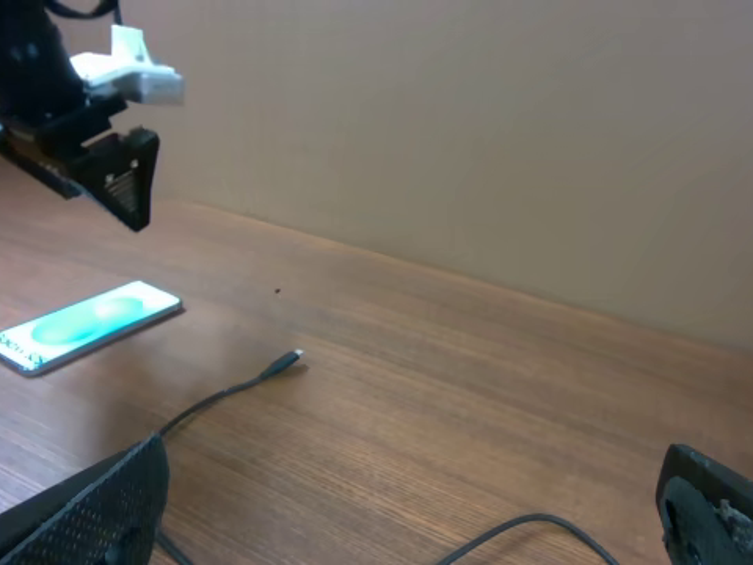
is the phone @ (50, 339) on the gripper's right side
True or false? False
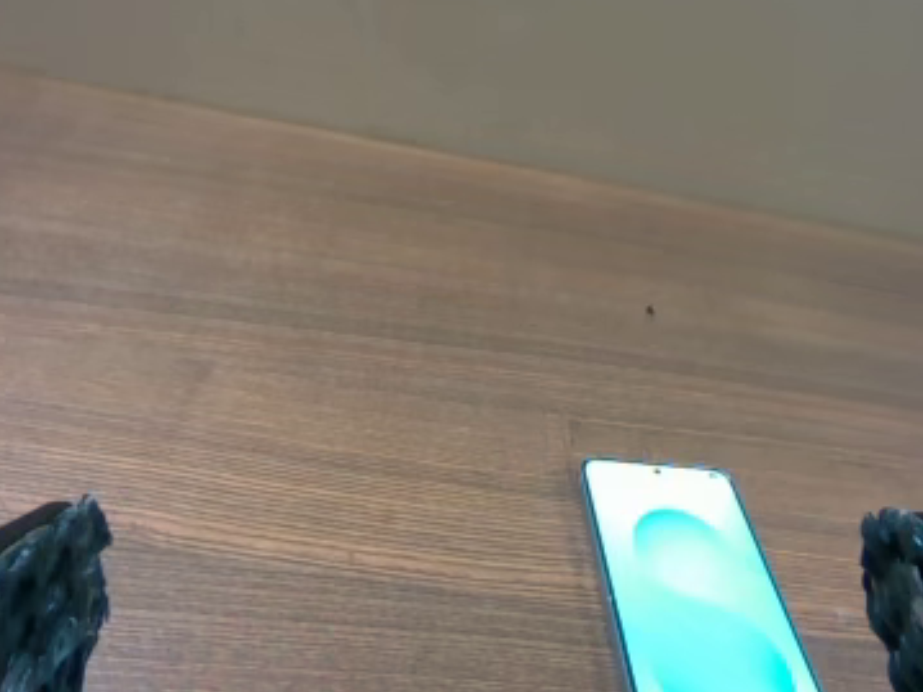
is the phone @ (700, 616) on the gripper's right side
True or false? True
